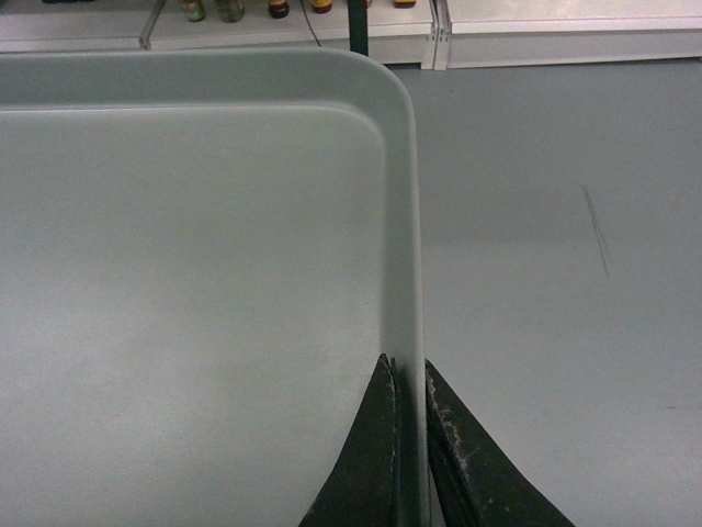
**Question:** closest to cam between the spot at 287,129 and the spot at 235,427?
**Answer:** the spot at 235,427

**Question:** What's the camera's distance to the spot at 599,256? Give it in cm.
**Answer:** 106.5cm

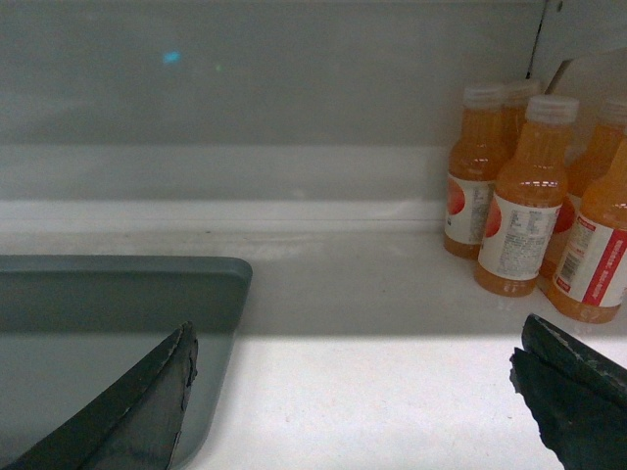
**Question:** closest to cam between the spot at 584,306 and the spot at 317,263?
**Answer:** the spot at 584,306

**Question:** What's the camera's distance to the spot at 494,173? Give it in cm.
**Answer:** 40.9cm

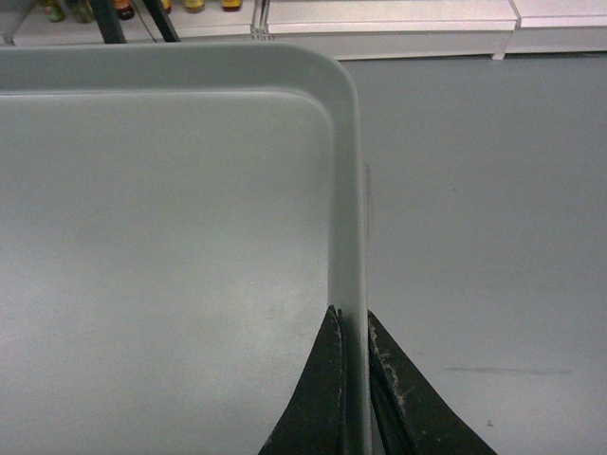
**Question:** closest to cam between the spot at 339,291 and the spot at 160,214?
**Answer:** the spot at 339,291

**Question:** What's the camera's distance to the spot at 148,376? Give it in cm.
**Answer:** 9.9cm

